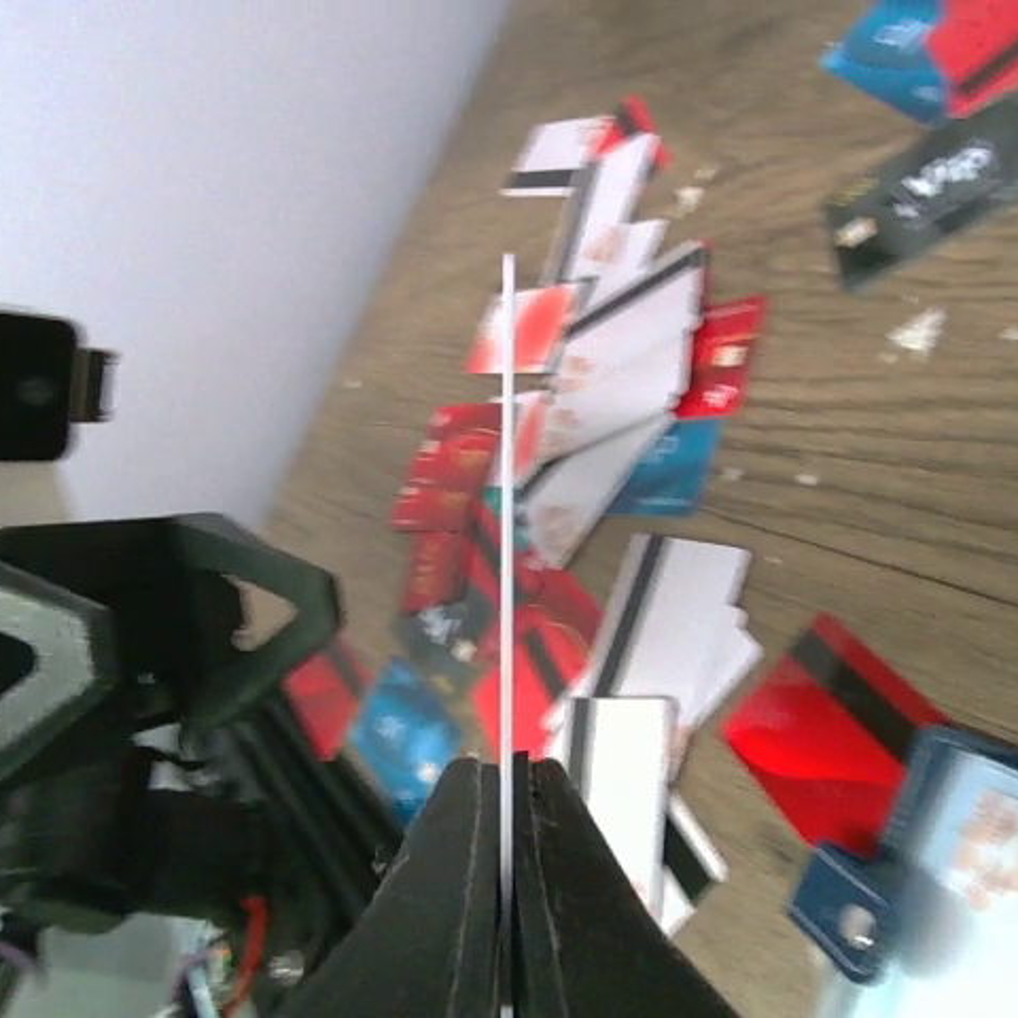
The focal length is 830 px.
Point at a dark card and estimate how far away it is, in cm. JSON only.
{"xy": [983, 164], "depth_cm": 27.6}
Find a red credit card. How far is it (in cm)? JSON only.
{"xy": [826, 730], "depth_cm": 24.5}
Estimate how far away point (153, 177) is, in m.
0.649
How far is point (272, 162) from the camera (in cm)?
69.0
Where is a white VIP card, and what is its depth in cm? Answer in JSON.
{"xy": [609, 185], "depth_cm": 46.0}
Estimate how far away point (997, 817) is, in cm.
19.0
